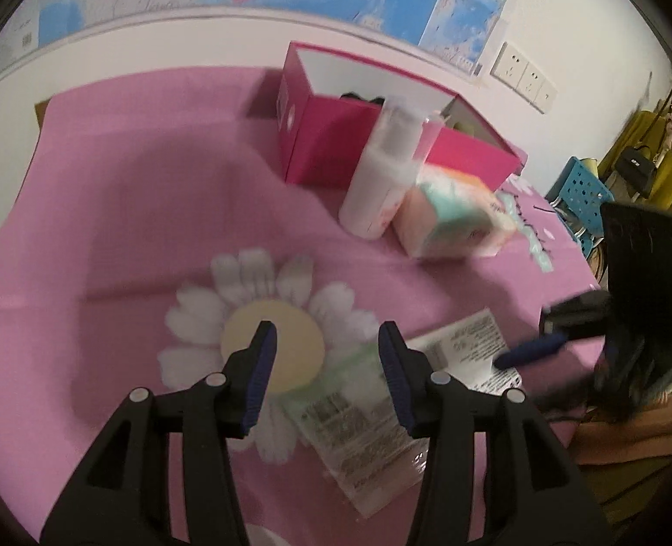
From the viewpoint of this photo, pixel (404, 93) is 29.1 centimeters away.
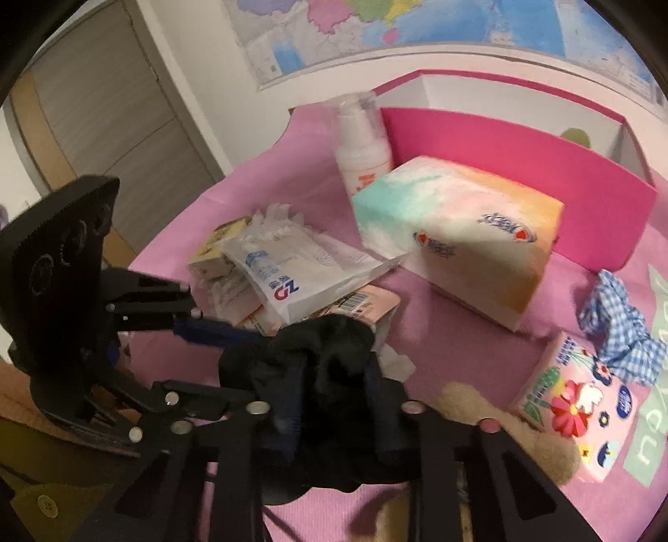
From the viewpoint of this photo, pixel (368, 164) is 15.7 centimeters away.
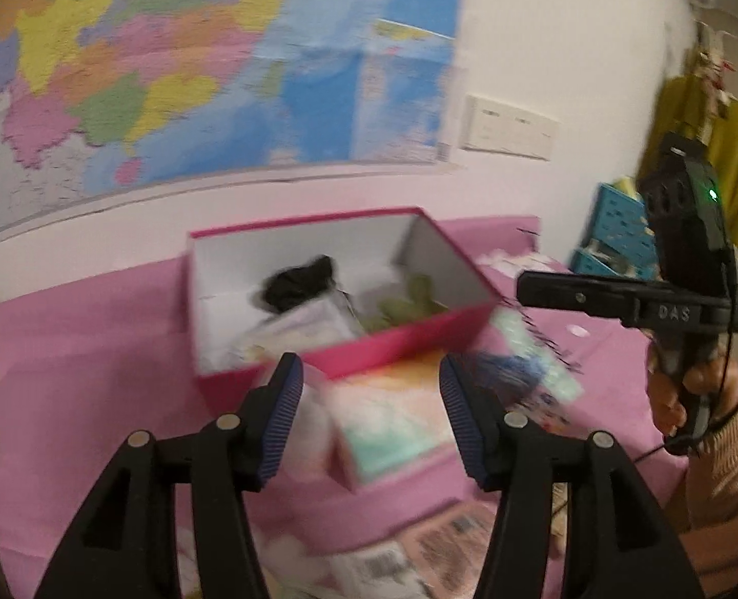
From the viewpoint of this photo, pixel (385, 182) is 36.7 centimeters away.
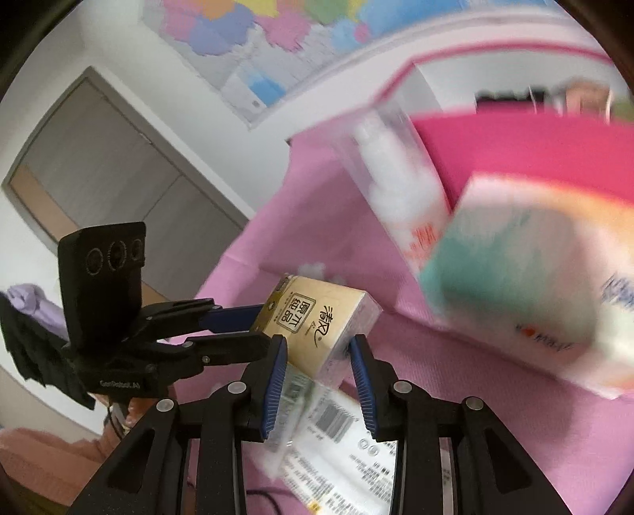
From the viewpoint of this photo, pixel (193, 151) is 101.5 centimeters away.
